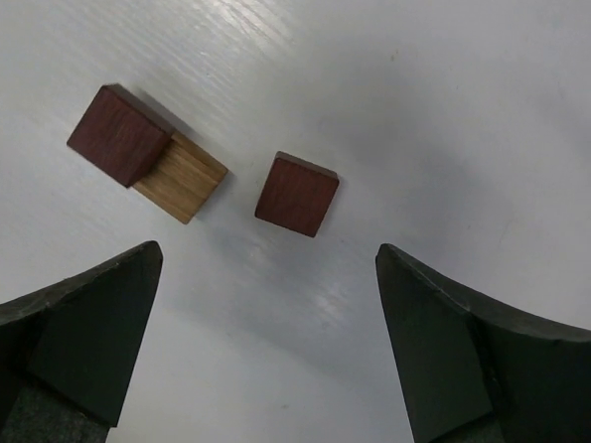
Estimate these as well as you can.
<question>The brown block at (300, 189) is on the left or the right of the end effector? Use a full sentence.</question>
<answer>The side of the gripper that the brown block at (300, 189) is on is the right.</answer>
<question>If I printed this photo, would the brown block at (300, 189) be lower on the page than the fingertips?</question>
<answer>No.</answer>
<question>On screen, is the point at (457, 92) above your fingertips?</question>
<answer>Yes.</answer>
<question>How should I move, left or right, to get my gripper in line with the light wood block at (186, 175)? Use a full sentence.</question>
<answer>To bring the tool in line with the light wood block at (186, 175), nudge it left.</answer>
